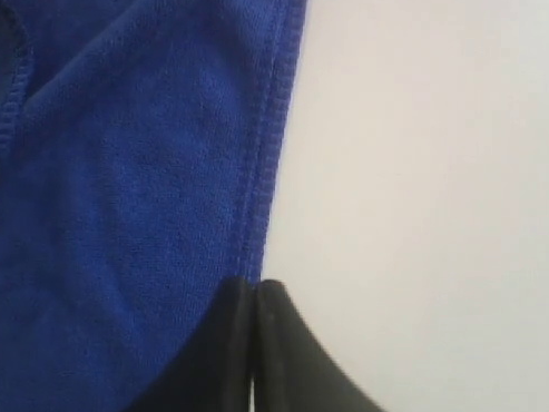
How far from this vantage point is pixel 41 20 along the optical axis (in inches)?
8.78

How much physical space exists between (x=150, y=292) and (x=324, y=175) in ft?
0.264

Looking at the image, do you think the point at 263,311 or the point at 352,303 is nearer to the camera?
the point at 263,311

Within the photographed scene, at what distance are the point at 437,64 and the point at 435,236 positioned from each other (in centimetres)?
6.8

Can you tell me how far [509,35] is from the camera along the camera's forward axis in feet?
0.709

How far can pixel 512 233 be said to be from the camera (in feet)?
0.694

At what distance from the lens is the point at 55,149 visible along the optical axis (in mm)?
215

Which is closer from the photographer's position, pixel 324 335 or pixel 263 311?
pixel 263 311

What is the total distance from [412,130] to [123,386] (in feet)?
0.480

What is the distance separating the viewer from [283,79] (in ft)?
0.707

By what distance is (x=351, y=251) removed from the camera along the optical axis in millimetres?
215

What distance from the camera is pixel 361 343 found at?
0.698 ft

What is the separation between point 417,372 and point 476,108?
0.102 meters

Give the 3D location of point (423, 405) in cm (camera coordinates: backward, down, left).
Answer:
(-21.0, 7.3, -5.5)

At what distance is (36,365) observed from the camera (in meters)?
0.209

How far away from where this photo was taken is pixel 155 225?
0.210m

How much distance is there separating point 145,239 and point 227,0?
0.329 ft

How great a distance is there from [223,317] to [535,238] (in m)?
0.155

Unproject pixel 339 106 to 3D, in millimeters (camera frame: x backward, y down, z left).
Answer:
(-220, -40, -26)

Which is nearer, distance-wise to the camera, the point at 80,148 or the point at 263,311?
the point at 263,311

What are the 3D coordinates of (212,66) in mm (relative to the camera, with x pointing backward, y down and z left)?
(-215, -56, 25)
